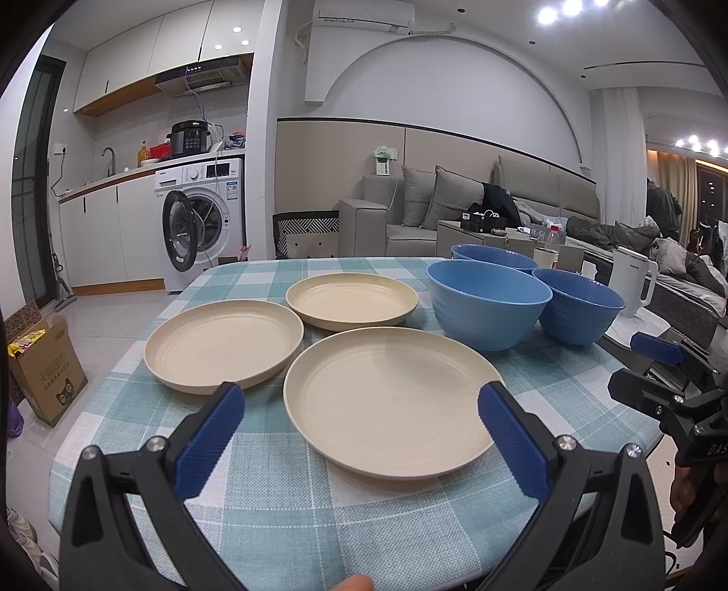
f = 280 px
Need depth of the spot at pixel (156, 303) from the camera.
145 cm from the camera.

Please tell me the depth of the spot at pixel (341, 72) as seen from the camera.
I'd say 166 cm.

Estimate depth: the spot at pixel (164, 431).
Estimated at 18 cm.

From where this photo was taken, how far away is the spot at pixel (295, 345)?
Roughly 30 cm from the viewpoint.

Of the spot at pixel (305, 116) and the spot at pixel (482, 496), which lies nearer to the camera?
It looks like the spot at pixel (482, 496) is nearer.

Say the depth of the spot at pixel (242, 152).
I'd say 142 cm.

